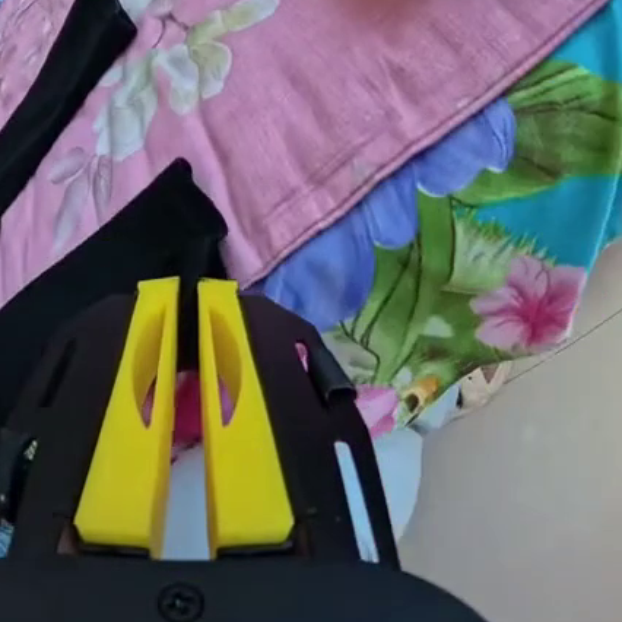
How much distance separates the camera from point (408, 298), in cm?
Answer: 17.1 centimetres
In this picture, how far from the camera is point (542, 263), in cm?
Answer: 16.0 centimetres
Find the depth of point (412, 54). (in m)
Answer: 0.132 metres
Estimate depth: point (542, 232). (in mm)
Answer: 150 millimetres
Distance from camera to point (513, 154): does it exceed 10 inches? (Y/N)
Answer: N
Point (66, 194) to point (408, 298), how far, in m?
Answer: 0.221 metres
